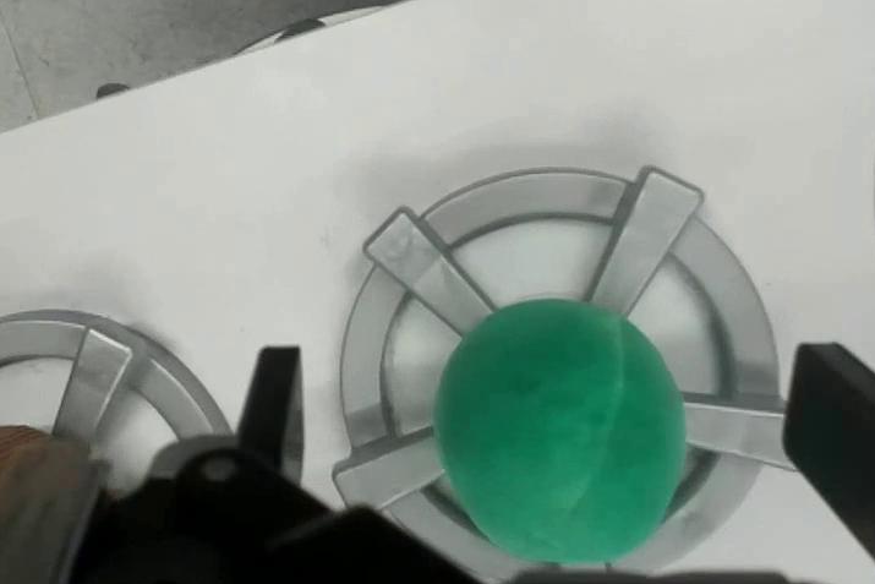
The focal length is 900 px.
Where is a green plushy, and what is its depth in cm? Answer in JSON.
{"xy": [563, 430], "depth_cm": 21.7}
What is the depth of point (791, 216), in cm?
27.9
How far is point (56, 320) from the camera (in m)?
0.302
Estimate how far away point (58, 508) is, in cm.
10.2
